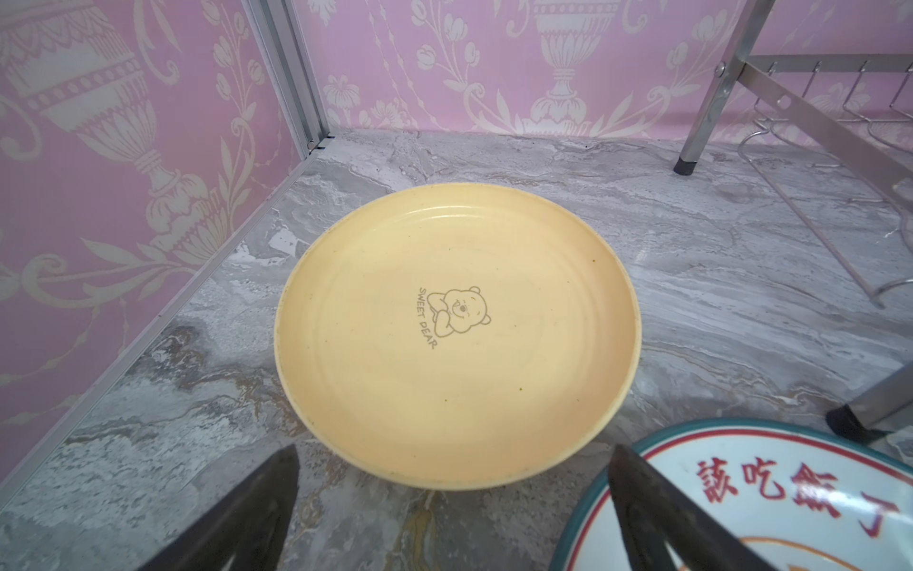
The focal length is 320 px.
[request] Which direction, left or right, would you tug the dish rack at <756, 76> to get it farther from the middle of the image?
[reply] right
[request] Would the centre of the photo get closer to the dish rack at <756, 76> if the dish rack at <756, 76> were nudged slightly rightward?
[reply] no
